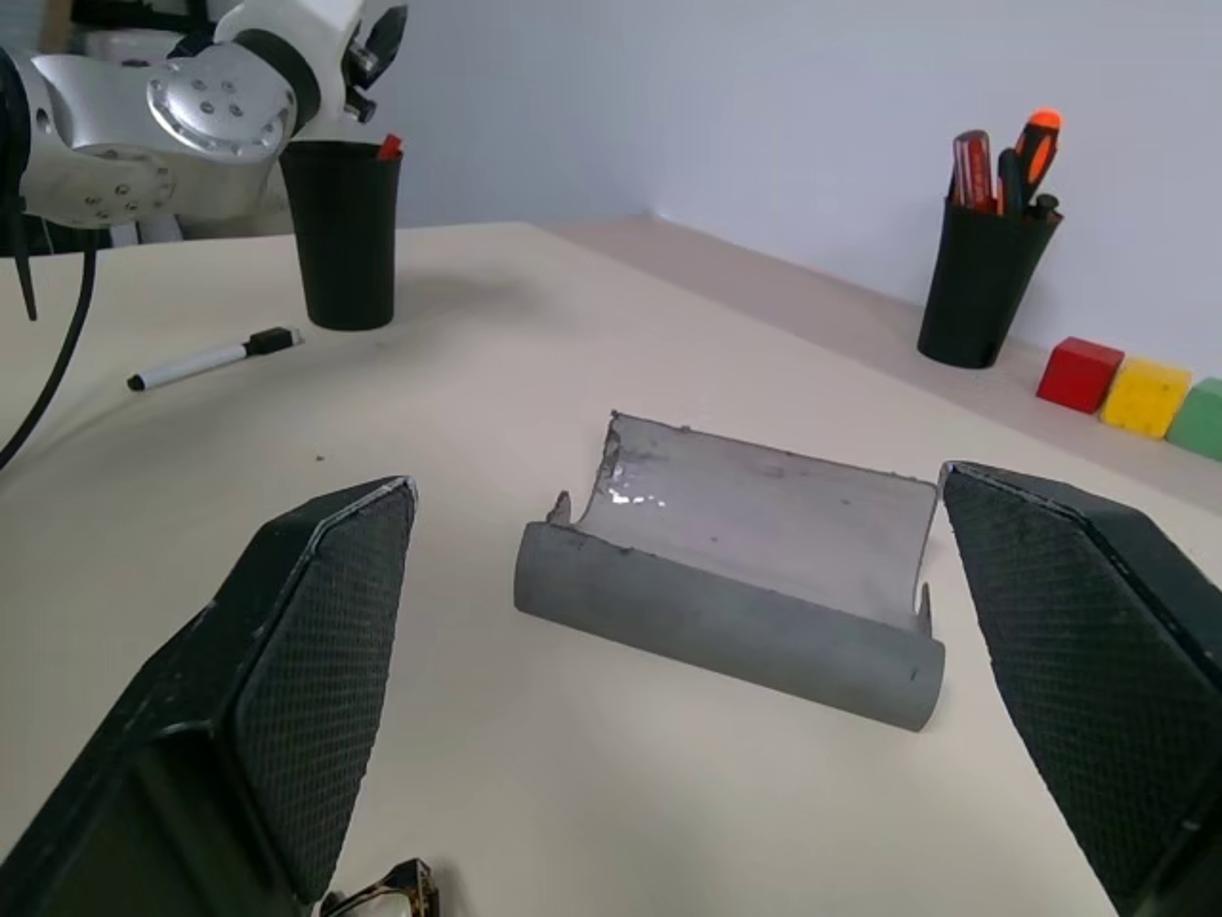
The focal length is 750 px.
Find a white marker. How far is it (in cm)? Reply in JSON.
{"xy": [277, 339], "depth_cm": 47.2}
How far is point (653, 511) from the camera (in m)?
0.342
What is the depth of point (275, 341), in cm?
47.1
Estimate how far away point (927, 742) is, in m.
0.246
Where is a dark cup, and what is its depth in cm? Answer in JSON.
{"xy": [961, 319], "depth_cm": 55.7}
